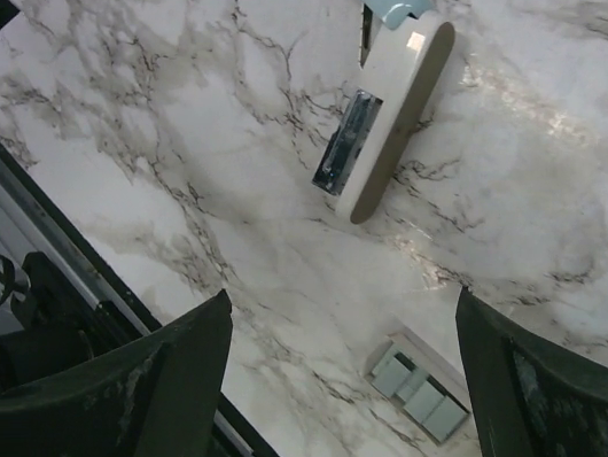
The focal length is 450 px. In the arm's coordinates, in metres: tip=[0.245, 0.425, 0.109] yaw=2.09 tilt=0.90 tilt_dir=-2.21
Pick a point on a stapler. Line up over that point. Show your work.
Stapler: at (403, 63)
Where the gripper would land: (434, 273)
Error right in the image ≈ -0.004 m
Error up in the image ≈ 0.096 m
Image right, in the arm's axes = (cos(yaw), sin(yaw)) = (cos(2.09), sin(2.09)) = (-0.496, 0.868)
Image up, in the arm's axes = (-sin(yaw), cos(yaw)) = (-0.868, -0.496)
Move = error right × image right + error up × image up = -0.004 × (-0.496, 0.868) + 0.096 × (-0.868, -0.496) = (-0.081, -0.051) m
Target = tip + move = (0.245, 0.425) + (-0.081, -0.051) = (0.164, 0.374) m
Distance to move = √((-0.081)² + (-0.051)²) = 0.096 m
Lined up before moving (within 0.02 m)? 0.096 ≥ 0.02, so no
